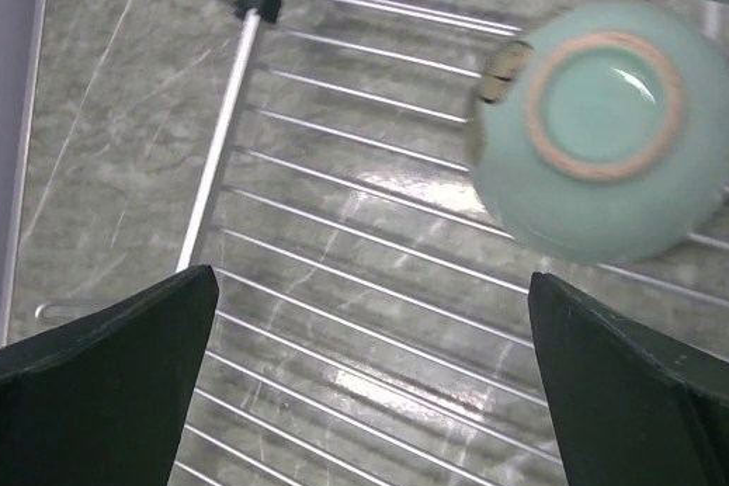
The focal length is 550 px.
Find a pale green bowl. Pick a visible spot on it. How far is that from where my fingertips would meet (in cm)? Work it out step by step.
Where the fingertips would meet: pixel (370, 282), depth ≈ 14.9 cm
Pale green bowl: pixel (606, 128), depth ≈ 19.4 cm
Forward = object depth - fingertip depth = 19.4 - 14.9 = 4.5 cm
Right of the fingertips ≈ 8.1 cm
Down from the fingertips ≈ -4.9 cm
Distance = √(forward² + right² + down²) = √(4.5² + 8.1² + (-4.9)²) = 10.5 cm
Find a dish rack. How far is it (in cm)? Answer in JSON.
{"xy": [368, 413], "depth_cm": 33.1}
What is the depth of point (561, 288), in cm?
12.6
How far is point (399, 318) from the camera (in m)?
0.326
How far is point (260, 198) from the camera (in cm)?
35.7
